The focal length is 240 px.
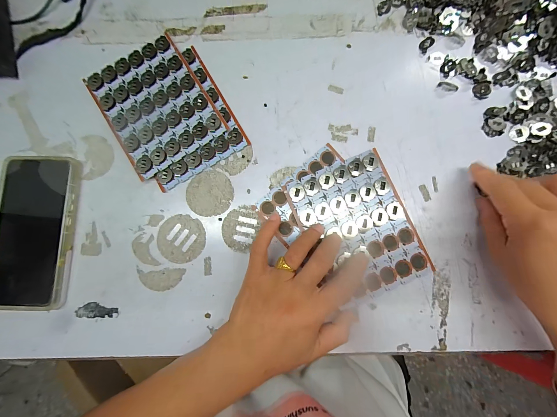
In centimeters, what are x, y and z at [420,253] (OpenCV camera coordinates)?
(15.5, 5.0, 25.7)

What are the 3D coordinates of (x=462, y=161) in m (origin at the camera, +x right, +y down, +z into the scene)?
(0.215, -0.055, 0.275)

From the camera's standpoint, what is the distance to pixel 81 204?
272mm

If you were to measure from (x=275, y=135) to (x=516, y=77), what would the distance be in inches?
11.89

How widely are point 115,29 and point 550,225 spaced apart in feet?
1.66

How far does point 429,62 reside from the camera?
29.2cm

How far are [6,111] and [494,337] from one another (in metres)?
0.63

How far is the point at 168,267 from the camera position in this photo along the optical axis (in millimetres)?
263

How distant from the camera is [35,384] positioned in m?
0.98

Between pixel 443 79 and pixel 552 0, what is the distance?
0.486 ft

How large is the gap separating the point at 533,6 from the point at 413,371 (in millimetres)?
1167

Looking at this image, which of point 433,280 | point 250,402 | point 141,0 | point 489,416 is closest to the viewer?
point 250,402

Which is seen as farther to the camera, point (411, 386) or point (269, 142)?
point (411, 386)

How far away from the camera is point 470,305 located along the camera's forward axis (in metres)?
0.25

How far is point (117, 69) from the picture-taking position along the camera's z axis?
0.936 ft

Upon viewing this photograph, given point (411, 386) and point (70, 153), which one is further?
point (411, 386)

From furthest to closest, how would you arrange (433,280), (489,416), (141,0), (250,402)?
(489,416), (141,0), (433,280), (250,402)

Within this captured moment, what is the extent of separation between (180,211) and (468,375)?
133.2 cm

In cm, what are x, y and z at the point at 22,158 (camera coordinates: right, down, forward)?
(-30.3, -5.9, 27.8)

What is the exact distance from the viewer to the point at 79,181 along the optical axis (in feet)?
0.90

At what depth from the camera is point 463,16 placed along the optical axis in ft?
0.97

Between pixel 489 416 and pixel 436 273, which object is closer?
pixel 436 273

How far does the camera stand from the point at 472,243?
262 mm
